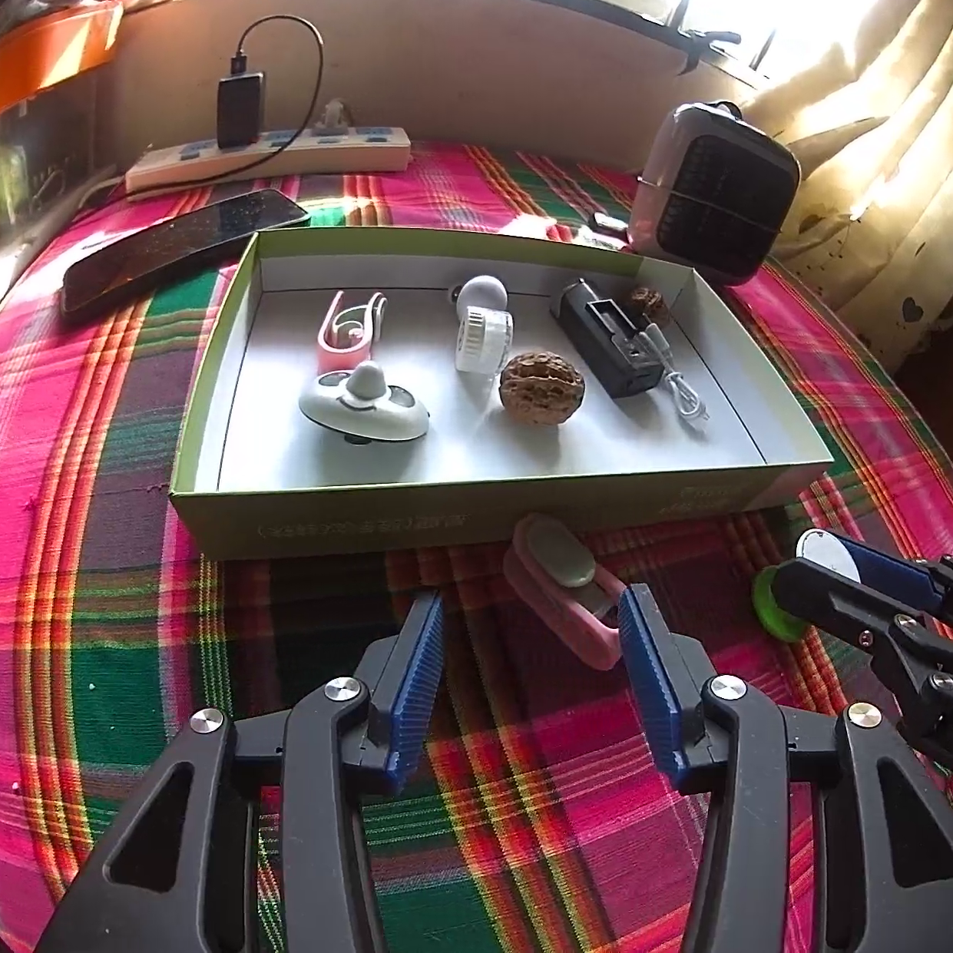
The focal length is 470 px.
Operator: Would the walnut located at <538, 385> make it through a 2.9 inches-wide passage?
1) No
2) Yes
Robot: 2
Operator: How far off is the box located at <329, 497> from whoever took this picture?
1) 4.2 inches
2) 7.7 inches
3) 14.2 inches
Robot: 1
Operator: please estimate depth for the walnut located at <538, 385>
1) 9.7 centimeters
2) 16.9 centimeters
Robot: 2
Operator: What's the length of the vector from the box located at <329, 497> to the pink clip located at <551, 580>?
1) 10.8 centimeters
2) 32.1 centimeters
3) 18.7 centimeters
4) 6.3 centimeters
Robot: 4
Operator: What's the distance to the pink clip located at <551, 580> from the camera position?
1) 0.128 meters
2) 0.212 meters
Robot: 1
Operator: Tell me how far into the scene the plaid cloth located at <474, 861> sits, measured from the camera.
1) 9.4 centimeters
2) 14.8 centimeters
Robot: 1
